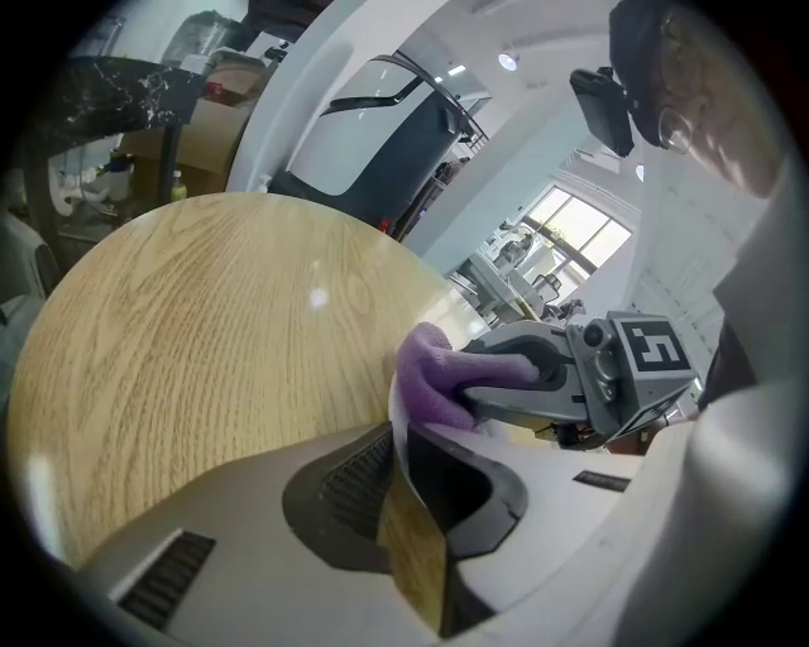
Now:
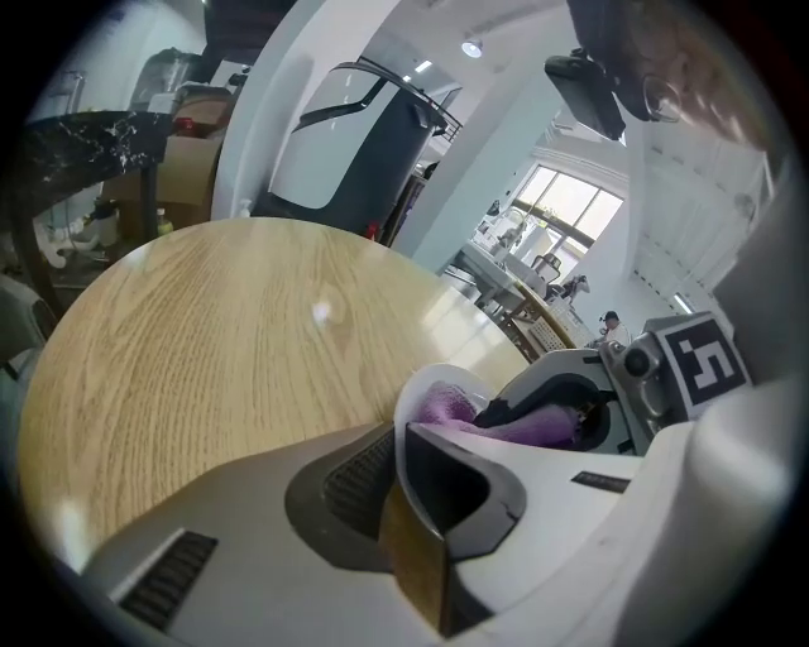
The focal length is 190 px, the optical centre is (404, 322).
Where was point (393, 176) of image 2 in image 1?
[413, 175]
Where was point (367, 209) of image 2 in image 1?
[382, 203]
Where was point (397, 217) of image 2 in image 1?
[410, 216]
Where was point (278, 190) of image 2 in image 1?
[297, 170]
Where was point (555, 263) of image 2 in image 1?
[556, 284]
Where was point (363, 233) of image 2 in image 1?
[376, 225]
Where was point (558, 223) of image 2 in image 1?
[564, 245]
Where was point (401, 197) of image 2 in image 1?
[417, 197]
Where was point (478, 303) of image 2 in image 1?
[478, 311]
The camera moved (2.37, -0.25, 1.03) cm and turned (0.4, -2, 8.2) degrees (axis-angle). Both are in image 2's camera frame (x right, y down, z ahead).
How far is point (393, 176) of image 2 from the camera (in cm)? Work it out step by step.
Same point in image 1: (413, 175)
Lens distortion: too large to triangulate
Depth ≈ 85.8 cm
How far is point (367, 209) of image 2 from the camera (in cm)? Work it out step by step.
Same point in image 1: (382, 203)
Lens distortion: too large to triangulate
Depth ≈ 91.9 cm
